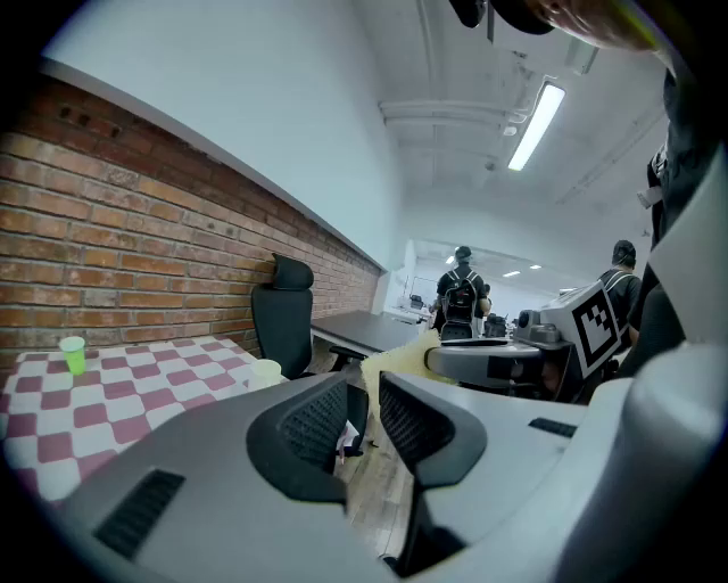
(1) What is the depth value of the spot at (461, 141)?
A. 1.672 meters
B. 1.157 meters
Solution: A.
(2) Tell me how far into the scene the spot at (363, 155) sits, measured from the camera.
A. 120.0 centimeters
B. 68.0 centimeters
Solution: A.
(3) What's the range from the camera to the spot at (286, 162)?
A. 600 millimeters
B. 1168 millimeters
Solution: A.
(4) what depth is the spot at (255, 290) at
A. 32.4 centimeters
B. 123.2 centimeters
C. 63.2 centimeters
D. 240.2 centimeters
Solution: C.
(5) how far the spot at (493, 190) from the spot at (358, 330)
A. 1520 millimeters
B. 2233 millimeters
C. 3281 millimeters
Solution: C.
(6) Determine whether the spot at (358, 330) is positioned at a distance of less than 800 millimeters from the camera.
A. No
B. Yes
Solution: A.
